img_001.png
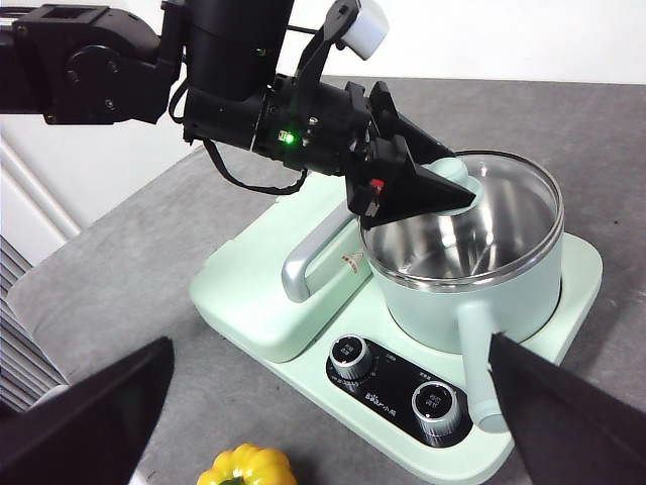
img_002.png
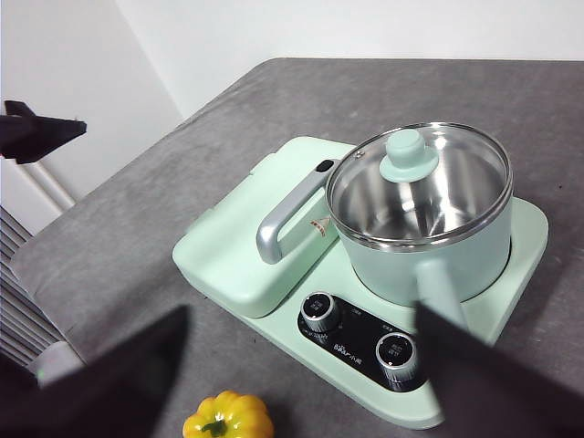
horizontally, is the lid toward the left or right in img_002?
right
